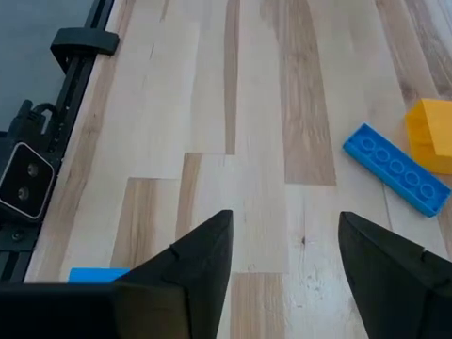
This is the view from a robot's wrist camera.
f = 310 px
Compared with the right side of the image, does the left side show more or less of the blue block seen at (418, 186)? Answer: less
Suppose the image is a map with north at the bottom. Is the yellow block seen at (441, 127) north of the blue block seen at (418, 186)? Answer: no
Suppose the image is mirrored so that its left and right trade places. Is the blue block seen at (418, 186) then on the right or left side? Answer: left
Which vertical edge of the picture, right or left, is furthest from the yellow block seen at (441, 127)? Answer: left
